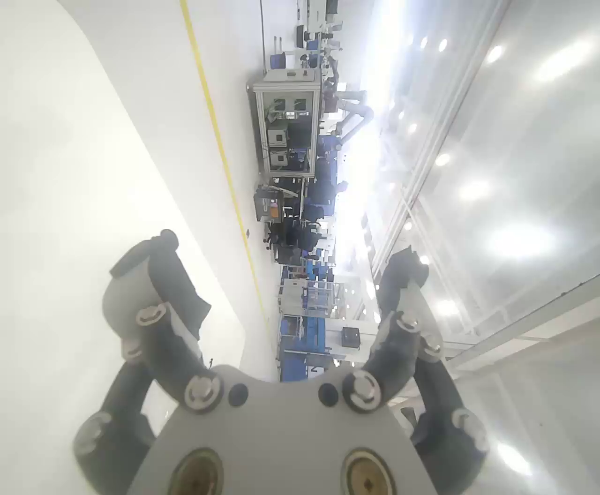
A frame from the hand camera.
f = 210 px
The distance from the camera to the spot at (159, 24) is 1.15 metres.
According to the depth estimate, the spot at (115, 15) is 0.94 metres from the camera.
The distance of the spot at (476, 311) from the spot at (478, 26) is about 5.20 metres.
